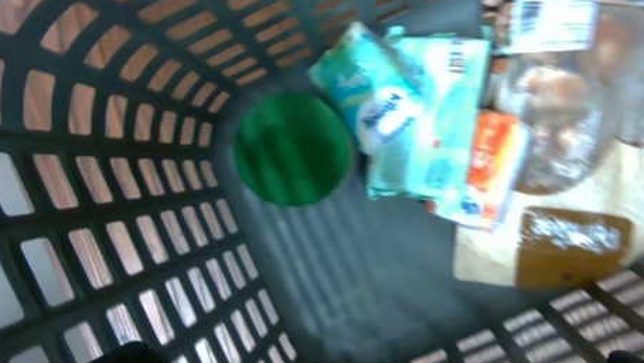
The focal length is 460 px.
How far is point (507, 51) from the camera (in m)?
0.311
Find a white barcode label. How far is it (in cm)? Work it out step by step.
Pixel: (554, 20)
Endpoints: (511, 23), (595, 23)
Apparent span = 595 − 511 = 84 px
True span ≈ 5.2 cm
Depth = focal length × true span / apparent span = 460 × 5.2 / 84 = 28.5 cm
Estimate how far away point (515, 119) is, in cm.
30.3
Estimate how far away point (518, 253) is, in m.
0.323
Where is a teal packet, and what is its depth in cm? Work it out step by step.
Pixel: (422, 162)
Endpoints: (417, 198), (438, 36)
Apparent span = √((438 − 417)² + (198 − 36)²) = 163 px
True span ≈ 10.9 cm
Depth = focal length × true span / apparent span = 460 × 10.9 / 163 = 30.8 cm
